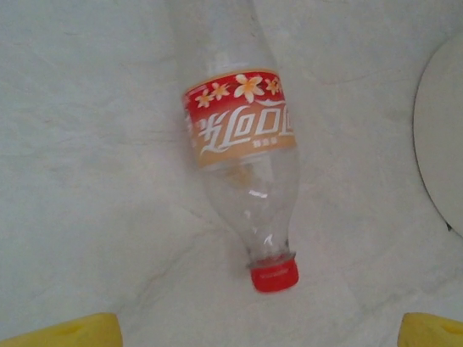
(1) Estimate the actual length of the red cap. Answer in millimetres. Roughly is fine. Tell me briefly.
Solution: 28 mm or so.
(2) What's the grasp width for the orange label? Answer in millimetres. Roughly is fine. Tell me briefly.
Solution: 57 mm
(3) For the log: distance between the orange label located at (237, 112) and the red cap located at (276, 277)? Answer in millimetres. Roughly is fine. Tell me briefly.
Solution: Close to 98 mm.
